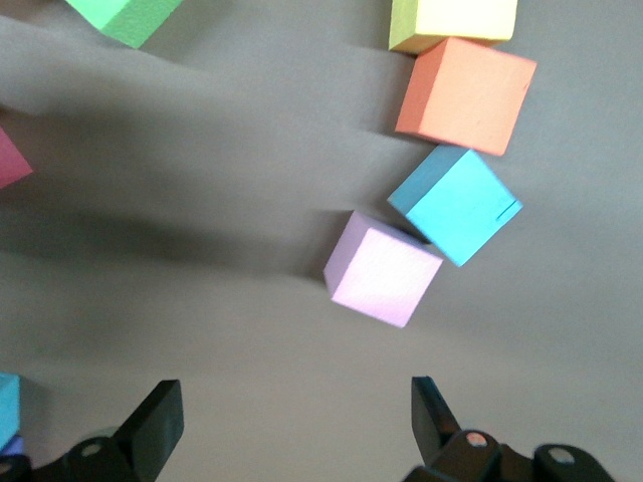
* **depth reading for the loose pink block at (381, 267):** 27.3 cm
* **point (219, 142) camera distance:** 29.9 cm
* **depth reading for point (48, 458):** 36.7 cm
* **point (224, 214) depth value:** 31.5 cm
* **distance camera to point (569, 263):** 35.5 cm
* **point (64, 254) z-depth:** 31.3 cm
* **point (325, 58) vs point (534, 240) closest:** Point (325, 58)
